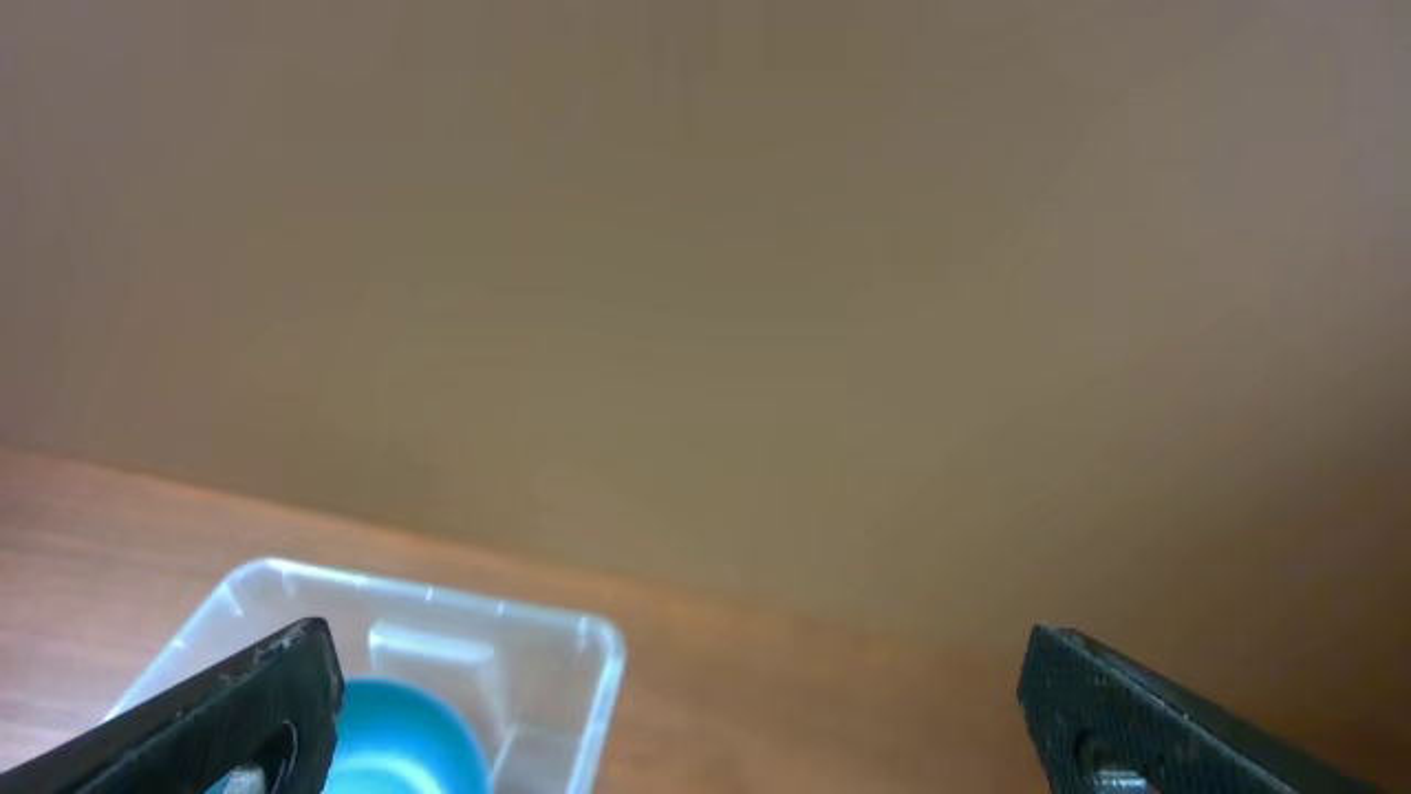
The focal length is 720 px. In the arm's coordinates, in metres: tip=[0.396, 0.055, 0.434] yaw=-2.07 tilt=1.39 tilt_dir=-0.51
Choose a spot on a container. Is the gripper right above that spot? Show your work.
Container: at (516, 660)
Spot straight below the gripper: below the image
Gap right in the image ≈ -0.097 m
Gap up in the image ≈ 0.238 m
Image right, in the arm's axes = (cos(yaw), sin(yaw)) = (cos(-2.07), sin(-2.07)) = (-0.479, -0.878)
Image up, in the arm's axes = (-sin(yaw), cos(yaw)) = (0.878, -0.479)
Move = gap right * image right + gap up * image up = -0.097 * (-0.479, -0.878) + 0.238 * (0.878, -0.479) = (0.255, -0.029) m
Goal = tip + move = (0.396, 0.055) + (0.255, -0.029) = (0.651, 0.026) m
Length of the move = sqrt(0.255^2 + (-0.029)^2) = 0.257 m
Lined up (within 0.02 m)? 0.257 >= 0.02, so no
